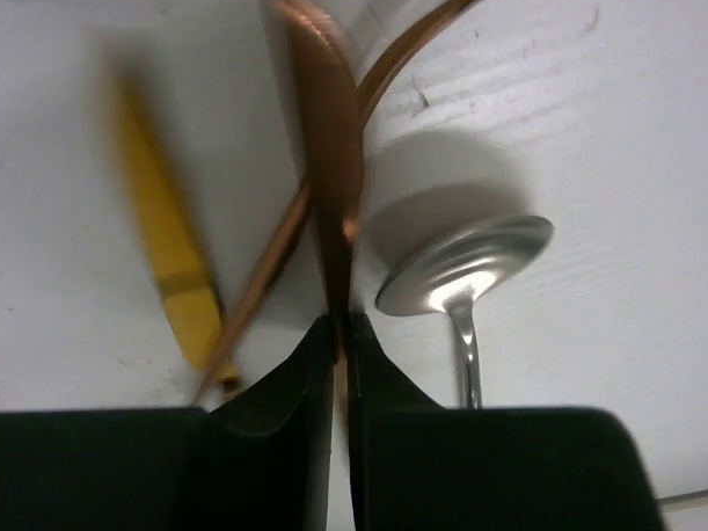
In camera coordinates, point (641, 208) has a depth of 12.9 centimetres.
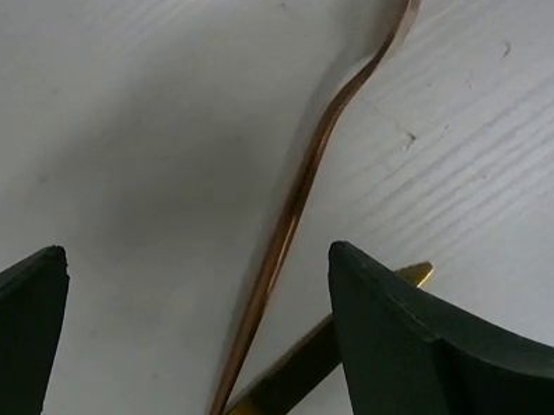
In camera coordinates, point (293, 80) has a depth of 17.2 centimetres.
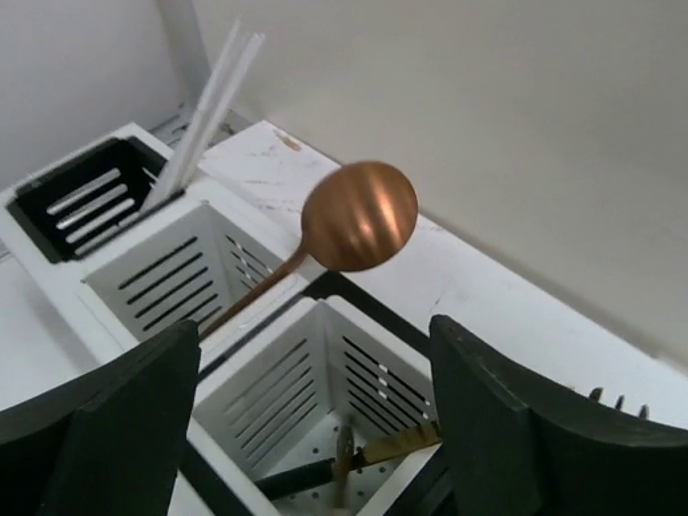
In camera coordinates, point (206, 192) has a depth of 28.7 centimetres.
